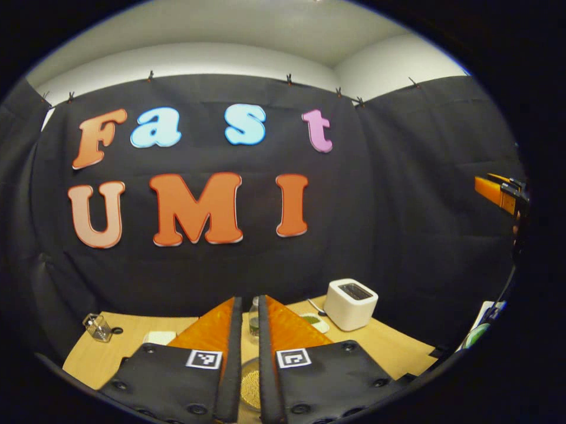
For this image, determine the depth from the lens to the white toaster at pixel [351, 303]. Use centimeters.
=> Approximately 52.3 cm
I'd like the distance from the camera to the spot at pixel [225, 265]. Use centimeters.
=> Approximately 63.5 cm
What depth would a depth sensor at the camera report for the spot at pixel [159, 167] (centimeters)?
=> Approximately 53.1 cm
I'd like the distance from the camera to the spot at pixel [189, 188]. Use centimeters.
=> Approximately 58.1 cm
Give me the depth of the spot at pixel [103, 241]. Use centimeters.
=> Approximately 44.4 cm
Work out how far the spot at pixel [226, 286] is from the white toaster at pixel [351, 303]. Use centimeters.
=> Approximately 46.4 cm
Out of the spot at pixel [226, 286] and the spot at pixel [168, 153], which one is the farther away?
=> The spot at pixel [226, 286]
